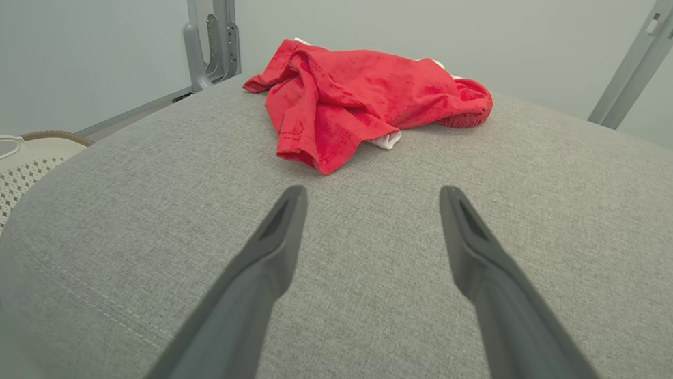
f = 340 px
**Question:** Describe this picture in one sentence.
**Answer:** A crumpled red cloth item with some white parts lies on a grey fabric surface in front of pale panels, with two dark gripper fingers in the foreground.

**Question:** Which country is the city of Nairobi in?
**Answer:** Kenya

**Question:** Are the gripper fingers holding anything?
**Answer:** No, the gripper fingers are open and empty.

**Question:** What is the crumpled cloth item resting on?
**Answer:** It is resting on a grey fabric surface.

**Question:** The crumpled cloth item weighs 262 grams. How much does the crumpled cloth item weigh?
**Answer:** It weighs 262 grams.

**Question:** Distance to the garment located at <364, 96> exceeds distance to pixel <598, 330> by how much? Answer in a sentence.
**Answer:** The additional distance from the camera to the garment located at <364, 96>, beyond pixel <598, 330>, is 12 centimetres.

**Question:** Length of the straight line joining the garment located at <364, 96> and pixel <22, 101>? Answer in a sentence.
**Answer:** The straight-line distance between the garment located at <364, 96> and pixel <22, 101> is 71 centimetres.

